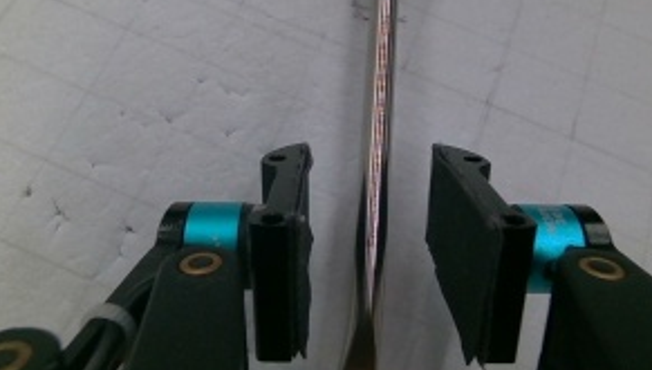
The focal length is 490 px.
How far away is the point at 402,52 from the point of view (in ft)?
0.431

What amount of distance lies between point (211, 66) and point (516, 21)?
8.7cm

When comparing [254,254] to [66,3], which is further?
[66,3]

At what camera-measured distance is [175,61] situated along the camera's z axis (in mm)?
125

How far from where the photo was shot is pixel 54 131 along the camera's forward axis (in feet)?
0.386

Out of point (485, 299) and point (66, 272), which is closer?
point (485, 299)

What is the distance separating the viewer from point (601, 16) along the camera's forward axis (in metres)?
0.140

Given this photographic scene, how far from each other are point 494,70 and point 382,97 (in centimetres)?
4.1

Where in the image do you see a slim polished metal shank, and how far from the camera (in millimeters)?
(382, 81), 114 millimeters

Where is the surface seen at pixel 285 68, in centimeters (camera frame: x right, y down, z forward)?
(-1.1, -3.1, 12.7)

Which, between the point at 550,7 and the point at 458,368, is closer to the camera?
the point at 458,368

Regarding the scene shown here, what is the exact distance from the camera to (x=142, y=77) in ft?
0.404

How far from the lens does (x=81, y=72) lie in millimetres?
122

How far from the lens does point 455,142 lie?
0.415 feet

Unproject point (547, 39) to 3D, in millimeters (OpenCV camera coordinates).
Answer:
(63, -42, 137)

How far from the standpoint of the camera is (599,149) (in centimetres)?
13.0

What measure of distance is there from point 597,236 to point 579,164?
60 mm

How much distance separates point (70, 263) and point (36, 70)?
0.050 meters
